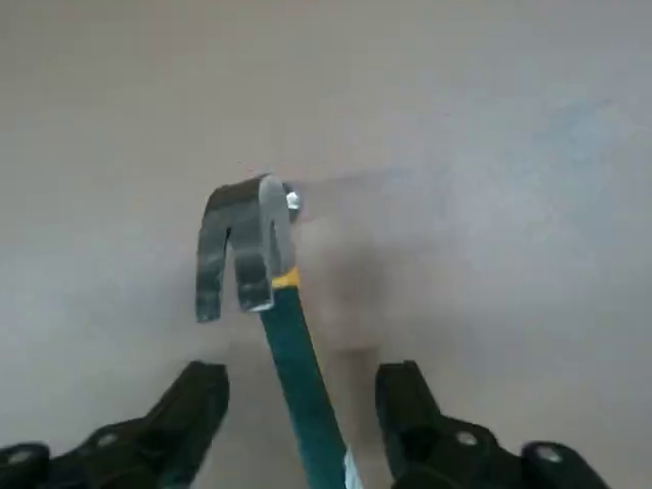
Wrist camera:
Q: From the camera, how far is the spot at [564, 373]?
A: 190 mm
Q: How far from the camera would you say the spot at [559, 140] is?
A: 189 mm
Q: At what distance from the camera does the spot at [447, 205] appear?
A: 195 mm
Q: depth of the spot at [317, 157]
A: 202 mm
